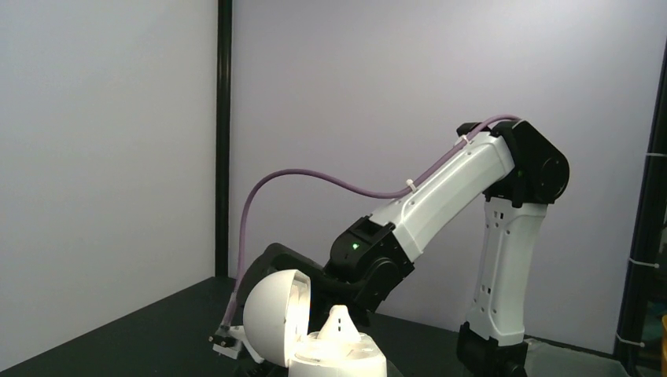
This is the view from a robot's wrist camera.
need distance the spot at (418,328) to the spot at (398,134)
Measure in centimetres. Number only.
46.3
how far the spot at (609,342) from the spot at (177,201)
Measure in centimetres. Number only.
106.6
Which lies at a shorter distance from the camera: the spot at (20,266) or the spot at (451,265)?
spot at (20,266)
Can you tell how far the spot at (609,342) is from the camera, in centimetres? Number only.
71.5
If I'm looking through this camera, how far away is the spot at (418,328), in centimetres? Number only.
79.0
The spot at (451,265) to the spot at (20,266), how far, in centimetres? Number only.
86.7
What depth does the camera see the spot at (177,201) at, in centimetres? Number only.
91.6
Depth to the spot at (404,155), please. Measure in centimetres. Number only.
84.1
